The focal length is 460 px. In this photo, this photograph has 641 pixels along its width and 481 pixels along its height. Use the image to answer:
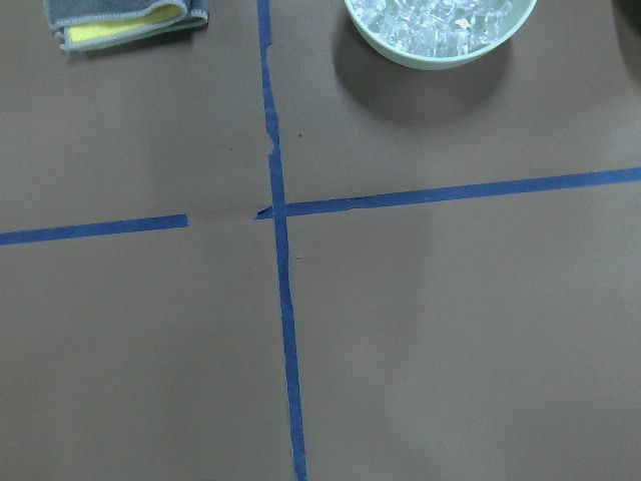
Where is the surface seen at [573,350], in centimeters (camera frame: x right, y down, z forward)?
(18.5, 8.2, 34.0)

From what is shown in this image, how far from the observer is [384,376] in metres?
0.347

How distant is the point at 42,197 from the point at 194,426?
217 millimetres

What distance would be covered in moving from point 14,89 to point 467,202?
37.3 cm

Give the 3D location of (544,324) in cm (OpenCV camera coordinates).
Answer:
(16.5, 6.3, 34.2)

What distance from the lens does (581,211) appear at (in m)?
0.346

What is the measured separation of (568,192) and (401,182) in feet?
0.409

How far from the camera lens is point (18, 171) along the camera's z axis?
371 millimetres

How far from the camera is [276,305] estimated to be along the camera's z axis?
354mm

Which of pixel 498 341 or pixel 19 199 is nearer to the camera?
pixel 498 341

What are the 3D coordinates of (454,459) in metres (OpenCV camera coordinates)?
(0.097, 0.162, 0.340)

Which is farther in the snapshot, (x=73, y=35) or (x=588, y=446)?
(x=73, y=35)

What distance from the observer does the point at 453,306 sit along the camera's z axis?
347mm

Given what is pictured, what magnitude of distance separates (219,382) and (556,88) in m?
0.340

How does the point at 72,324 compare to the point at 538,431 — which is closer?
the point at 538,431

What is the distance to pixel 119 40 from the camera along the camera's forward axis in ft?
1.199

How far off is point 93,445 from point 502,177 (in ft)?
1.225

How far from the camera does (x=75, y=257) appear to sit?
365 mm

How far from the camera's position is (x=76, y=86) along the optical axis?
373 millimetres

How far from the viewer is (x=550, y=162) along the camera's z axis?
0.349 metres

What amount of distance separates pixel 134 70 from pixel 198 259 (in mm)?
160
